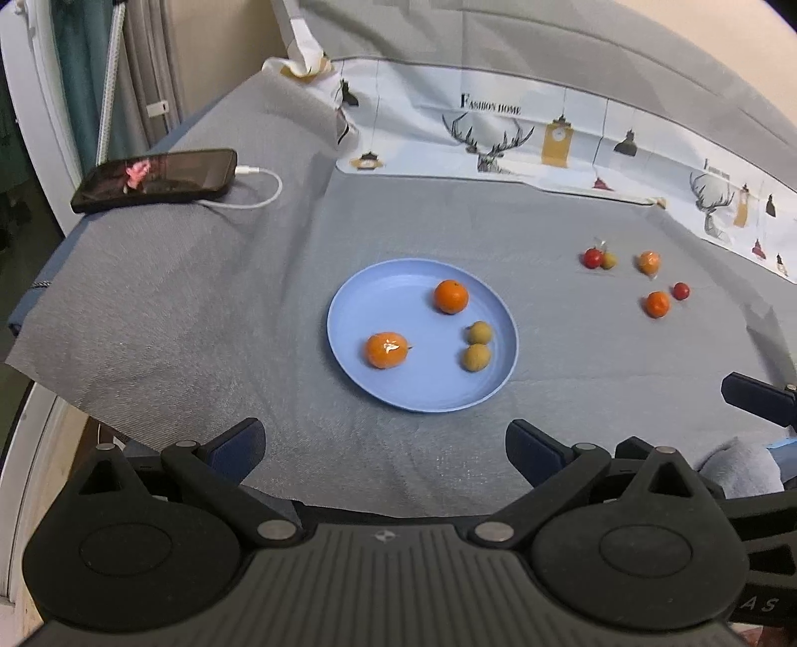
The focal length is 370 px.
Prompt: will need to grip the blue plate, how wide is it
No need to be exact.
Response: About 198mm.

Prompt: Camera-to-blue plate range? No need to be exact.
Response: About 414mm.

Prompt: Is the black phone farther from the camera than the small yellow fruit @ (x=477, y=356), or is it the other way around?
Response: The small yellow fruit.

